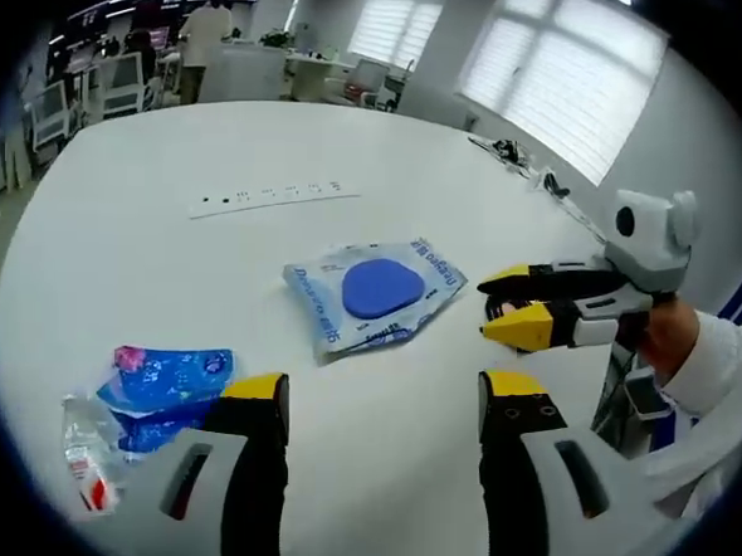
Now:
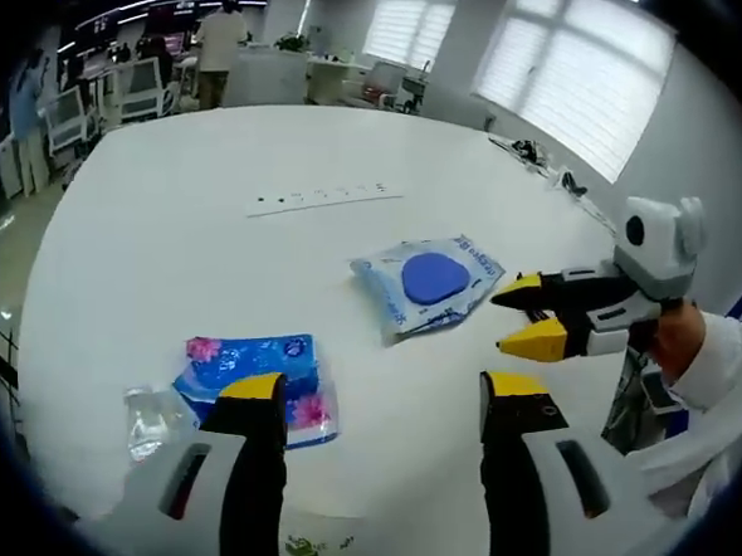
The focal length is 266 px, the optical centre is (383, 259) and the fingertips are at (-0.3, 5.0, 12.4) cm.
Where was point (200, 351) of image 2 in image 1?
[127, 360]
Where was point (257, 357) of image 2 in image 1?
[178, 371]
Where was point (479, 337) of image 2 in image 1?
[435, 352]
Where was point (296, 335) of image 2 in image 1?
[217, 349]
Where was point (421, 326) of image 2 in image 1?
[359, 344]
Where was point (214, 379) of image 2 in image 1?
[138, 390]
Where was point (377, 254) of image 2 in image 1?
[319, 260]
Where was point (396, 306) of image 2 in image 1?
[330, 321]
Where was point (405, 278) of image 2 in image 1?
[346, 288]
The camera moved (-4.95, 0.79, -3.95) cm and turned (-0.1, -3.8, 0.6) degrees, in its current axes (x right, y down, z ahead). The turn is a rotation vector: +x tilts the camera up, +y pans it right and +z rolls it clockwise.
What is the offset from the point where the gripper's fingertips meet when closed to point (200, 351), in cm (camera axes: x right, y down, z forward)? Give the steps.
In image 1: (127, 360)
Lens distortion: too large to triangulate
Estimated depth ≈ 19.3 cm
Right of the camera ≈ -17.0 cm
Down from the camera ≈ 8.5 cm
From the fingertips = (right, down, depth) − fingertips = (-17.0, 8.5, 19.3) − (-0.3, 5.0, 12.4) = (-16.7, 3.5, 6.9) cm
Between the fingers? no
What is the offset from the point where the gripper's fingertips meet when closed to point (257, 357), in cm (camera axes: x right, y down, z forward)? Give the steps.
In image 1: (178, 371)
Lens distortion: too large to triangulate
Estimated depth ≈ 21.4 cm
Right of the camera ≈ -11.7 cm
Down from the camera ≈ 9.1 cm
From the fingertips = (right, down, depth) − fingertips = (-11.7, 9.1, 21.4) − (-0.3, 5.0, 12.4) = (-11.4, 4.1, 9.0) cm
Between the fingers? no
